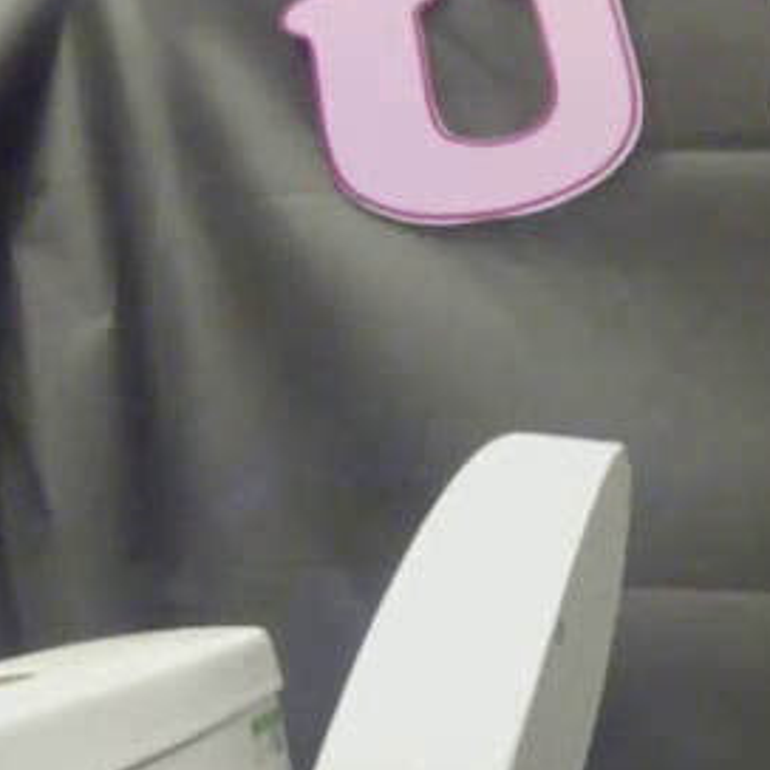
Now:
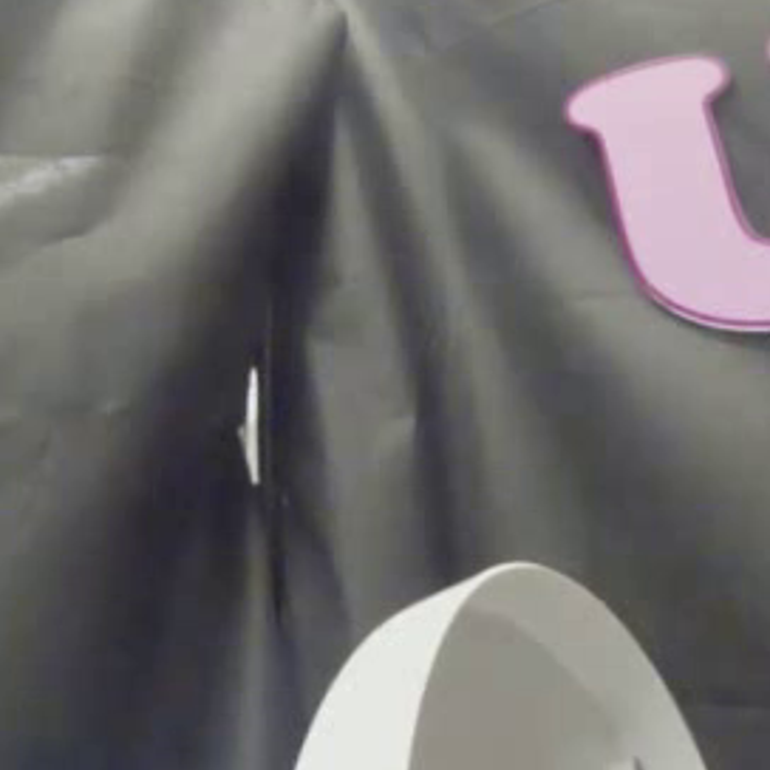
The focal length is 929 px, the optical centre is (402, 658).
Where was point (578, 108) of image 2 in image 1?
[295, 17]
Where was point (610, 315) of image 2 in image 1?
[307, 209]
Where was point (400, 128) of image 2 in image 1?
[128, 38]
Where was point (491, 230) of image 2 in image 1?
[204, 132]
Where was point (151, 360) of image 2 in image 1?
out of view
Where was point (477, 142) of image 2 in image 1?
[199, 50]
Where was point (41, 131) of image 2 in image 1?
out of view
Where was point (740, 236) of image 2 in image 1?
[433, 135]
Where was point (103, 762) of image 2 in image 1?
out of view
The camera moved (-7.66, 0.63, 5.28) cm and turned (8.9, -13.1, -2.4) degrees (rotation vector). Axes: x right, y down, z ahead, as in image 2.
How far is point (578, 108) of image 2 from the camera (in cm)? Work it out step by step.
Match in image 1: (295, 17)
Lens distortion: too large to triangulate
Estimated depth ≈ 74.6 cm
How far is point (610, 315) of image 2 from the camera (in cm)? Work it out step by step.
Match in image 1: (307, 209)
Lens distortion: too large to triangulate
Estimated depth ≈ 74.5 cm
